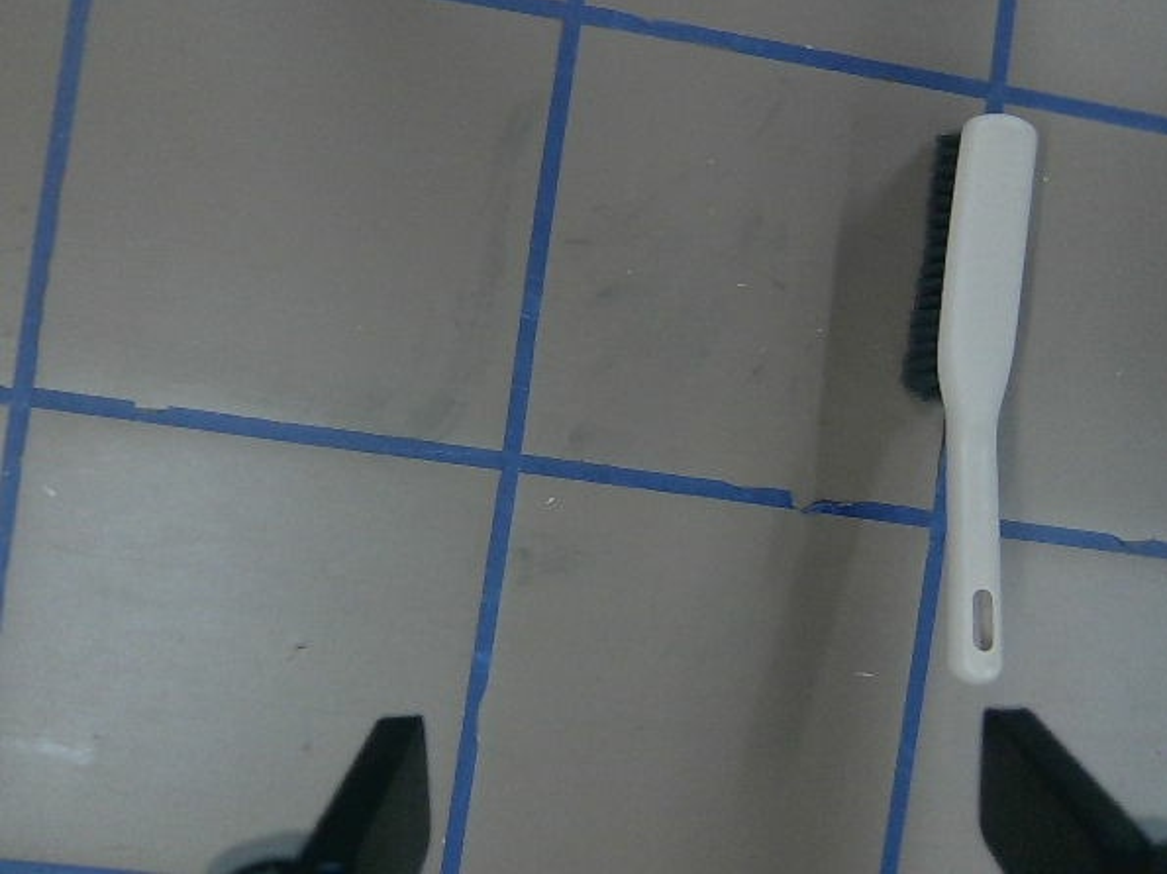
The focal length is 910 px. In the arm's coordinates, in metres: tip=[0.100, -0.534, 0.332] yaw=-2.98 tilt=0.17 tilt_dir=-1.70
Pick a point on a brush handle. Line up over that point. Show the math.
Brush handle: at (991, 202)
Spot straight below the gripper: (628, 552)
Error right in the image ~ 0.187 m
Error up in the image ~ 0.179 m
Image right, in the arm's axes = (cos(yaw), sin(yaw)) = (cos(-2.98), sin(-2.98)) = (-0.987, -0.161)
Image up, in the arm's axes = (-sin(yaw), cos(yaw)) = (0.161, -0.987)
Move = error right * image right + error up * image up = 0.187 * (-0.987, -0.161) + 0.179 * (0.161, -0.987) = (-0.156, -0.207) m
New position = tip + move = (0.100, -0.534) + (-0.156, -0.207) = (-0.056, -0.741) m
Distance to move = sqrt((-0.156)**2 + (-0.207)**2) = 0.259 m
Already lined up (within 0.02 m)? 0.259 >= 0.02, so no
